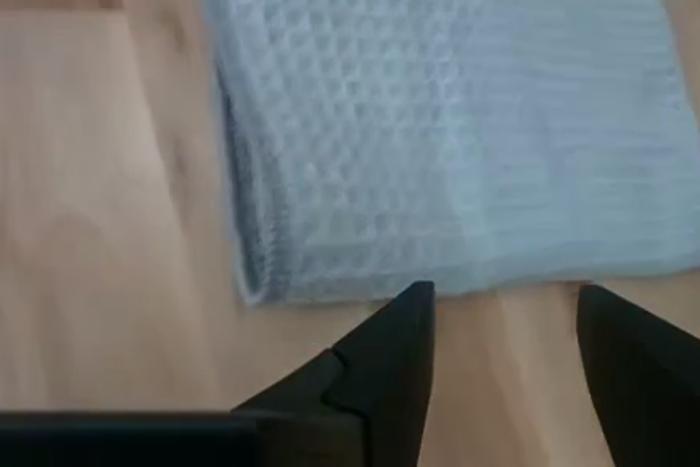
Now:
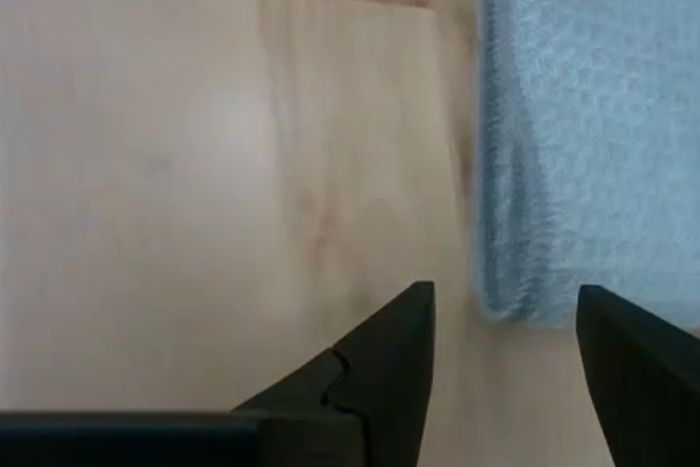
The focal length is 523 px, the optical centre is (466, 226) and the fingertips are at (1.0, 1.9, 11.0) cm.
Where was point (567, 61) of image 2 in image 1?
[305, 53]
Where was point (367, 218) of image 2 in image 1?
[52, 232]
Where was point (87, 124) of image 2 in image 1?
out of view
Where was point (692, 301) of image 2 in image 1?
[478, 261]
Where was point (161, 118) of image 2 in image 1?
out of view
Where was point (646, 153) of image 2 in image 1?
[410, 129]
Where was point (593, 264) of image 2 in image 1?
[346, 239]
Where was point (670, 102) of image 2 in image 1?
[435, 76]
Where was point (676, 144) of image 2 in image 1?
[446, 115]
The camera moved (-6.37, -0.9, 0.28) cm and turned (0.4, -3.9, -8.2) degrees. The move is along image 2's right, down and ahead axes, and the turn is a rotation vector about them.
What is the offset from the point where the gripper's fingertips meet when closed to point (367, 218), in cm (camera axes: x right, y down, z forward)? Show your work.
In image 1: (52, 232)
Lens distortion: small
Corrected for the turn = (52, 232) rotated by (-0.4, 3.9, 8.2) degrees = (110, 182)
Disparity in x = 110 - 367 = -257 px
Pixels from centre = 110 - 466 = -356 px
Depth = (focal length × move right - pixels from centre × move ahead) / disparity = (523 × (-6.37) - (-356) × 0.28) / (-257) = (-3331.51 - (-99.68)) / (-257) = -3231.83 / (-257) = 12.6 cm
Right of the camera = (x - centre x) × depth / focal length = (367 - 466) × 12.6 / 523 = -2.4 cm
Down from the camera = (y - centre y) × depth / focal length = (218 - 226) × 12.6 / 523 = -0.2 cm
Offset = (right, down, depth) - fingertips = (-2.4, -0.2, 12.6) - (1.0, 1.9, 11.0) = (-3.4, -2.1, 1.6) cm
Between the fingers? no
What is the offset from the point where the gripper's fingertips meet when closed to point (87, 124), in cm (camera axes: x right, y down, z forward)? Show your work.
In image 1: out of view, so can't triangulate
Depth ≈ 9.8 cm
Right of the camera = (x - centre x) × depth / focal length = (87 - 466) × 9.8 / 523 = -7.1 cm
Down from the camera = (y - centre y) × depth / focal length = (124 - 226) × 9.8 / 523 = -1.9 cm
Offset = (right, down, depth) - fingertips = (-7.1, -1.9, 9.8) - (1.0, 1.9, 11.0) = (-8.1, -3.8, -1.2) cm
Between the fingers? no
